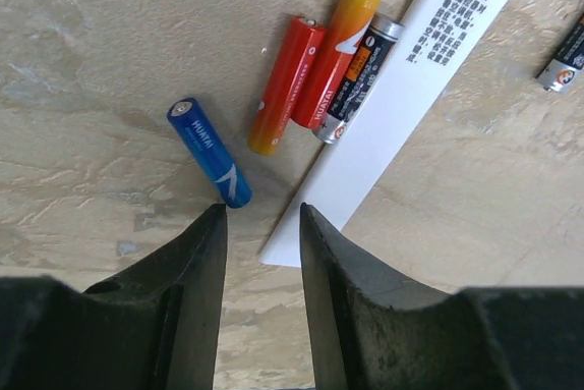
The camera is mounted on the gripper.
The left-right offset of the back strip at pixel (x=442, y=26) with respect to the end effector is 5.5 centimetres to the right.
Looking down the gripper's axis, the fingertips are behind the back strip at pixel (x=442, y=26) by 2.8 centimetres.
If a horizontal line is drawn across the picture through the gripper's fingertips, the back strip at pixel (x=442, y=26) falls above it.
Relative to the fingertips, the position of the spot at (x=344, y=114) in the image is higher.
